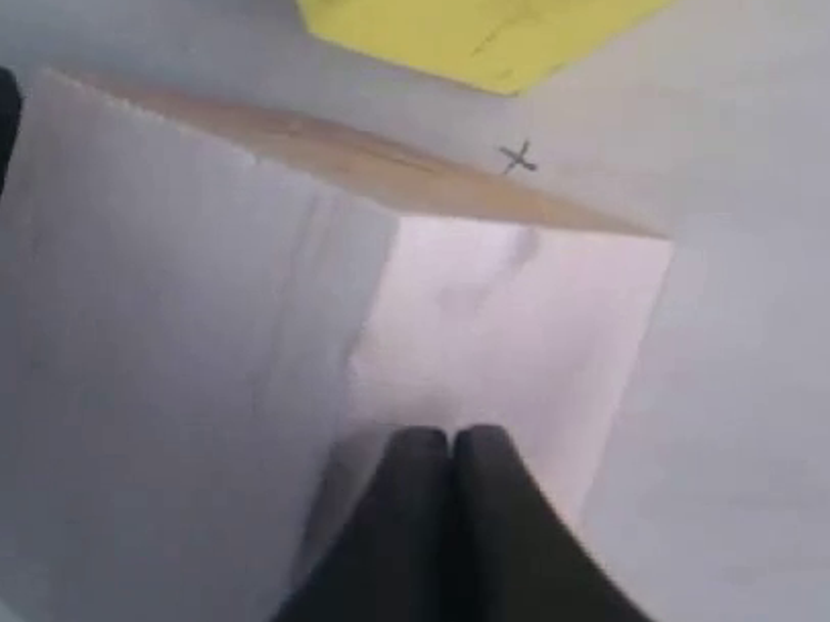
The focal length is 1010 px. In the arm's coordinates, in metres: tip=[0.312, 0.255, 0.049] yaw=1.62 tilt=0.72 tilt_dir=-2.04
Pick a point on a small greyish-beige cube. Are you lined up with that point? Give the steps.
Small greyish-beige cube: at (234, 291)
Going straight down, the gripper lands at: (683, 413)
Offset right in the picture ≈ -0.028 m
Offset up in the picture ≈ 0.024 m
Picture right, in the arm's axes = (cos(yaw), sin(yaw)) = (cos(1.62), sin(1.62)) = (-0.049, 0.999)
Picture up, in the arm's axes = (-sin(yaw), cos(yaw)) = (-0.999, -0.049)
Move = offset right · picture right + offset up · picture up = -0.028 · (-0.049, 0.999) + 0.024 · (-0.999, -0.049) = (-0.023, -0.029) m
Target = tip + move = (0.312, 0.255) + (-0.023, -0.029) = (0.289, 0.226) m
Distance to move = √((-0.023)² + (-0.029)²) = 0.037 m
Lined up (within 0.02 m)? 0.037 ≥ 0.02, so no
